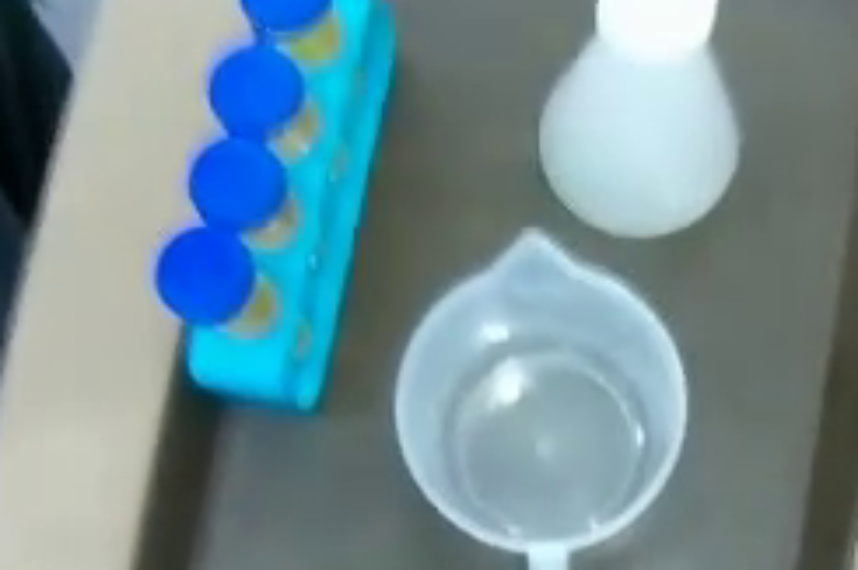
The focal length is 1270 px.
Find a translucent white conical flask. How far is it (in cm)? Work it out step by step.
Location: (639, 124)
Opposite edges: (555, 90), (726, 90)
Span in the image = 726 - 555 = 171 px
Physical span ≈ 6.5 cm
Distance = focal length · physical span / span in the image = 1270 · 6.5 / 171 = 48.3 cm
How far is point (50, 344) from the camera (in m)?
0.561
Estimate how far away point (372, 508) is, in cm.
53.3
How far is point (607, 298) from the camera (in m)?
0.421
